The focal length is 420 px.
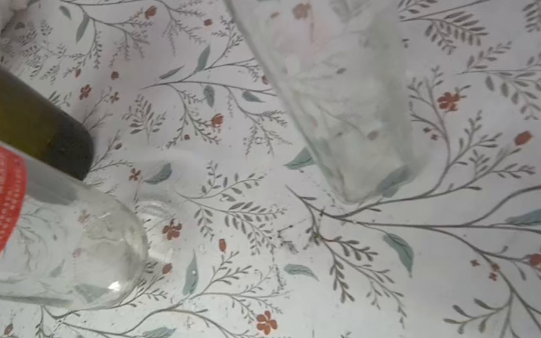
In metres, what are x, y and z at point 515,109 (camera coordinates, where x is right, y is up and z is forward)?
(0.150, 0.034, 0.280)

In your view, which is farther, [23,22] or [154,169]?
[23,22]

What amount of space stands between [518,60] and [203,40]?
254 mm

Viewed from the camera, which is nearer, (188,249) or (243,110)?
(188,249)

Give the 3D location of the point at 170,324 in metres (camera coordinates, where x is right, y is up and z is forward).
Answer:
(-0.076, -0.108, 0.302)

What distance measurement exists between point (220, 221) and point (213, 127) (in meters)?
0.080

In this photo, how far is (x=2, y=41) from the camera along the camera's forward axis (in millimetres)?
535

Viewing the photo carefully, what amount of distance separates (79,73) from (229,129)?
8.49 inches

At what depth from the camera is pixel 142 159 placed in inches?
14.60

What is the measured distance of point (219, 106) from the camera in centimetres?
36.3

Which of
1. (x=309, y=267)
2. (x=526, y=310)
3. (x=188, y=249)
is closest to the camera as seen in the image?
(x=526, y=310)

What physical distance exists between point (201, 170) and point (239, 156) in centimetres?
3.6

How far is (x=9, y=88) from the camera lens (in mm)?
312

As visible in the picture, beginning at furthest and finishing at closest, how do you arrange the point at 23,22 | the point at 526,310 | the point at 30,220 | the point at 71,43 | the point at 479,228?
the point at 23,22 → the point at 71,43 → the point at 479,228 → the point at 526,310 → the point at 30,220

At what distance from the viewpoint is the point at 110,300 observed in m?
0.305

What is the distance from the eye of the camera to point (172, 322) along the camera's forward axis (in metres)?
0.302

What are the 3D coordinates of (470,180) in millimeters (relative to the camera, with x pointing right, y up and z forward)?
(121, -7, 272)

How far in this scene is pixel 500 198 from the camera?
263 mm

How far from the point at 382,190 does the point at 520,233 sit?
77 millimetres

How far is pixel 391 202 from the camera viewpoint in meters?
0.283

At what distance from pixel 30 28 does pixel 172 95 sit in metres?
0.280

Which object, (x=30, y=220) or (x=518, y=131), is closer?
(x=30, y=220)

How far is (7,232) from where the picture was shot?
0.197m
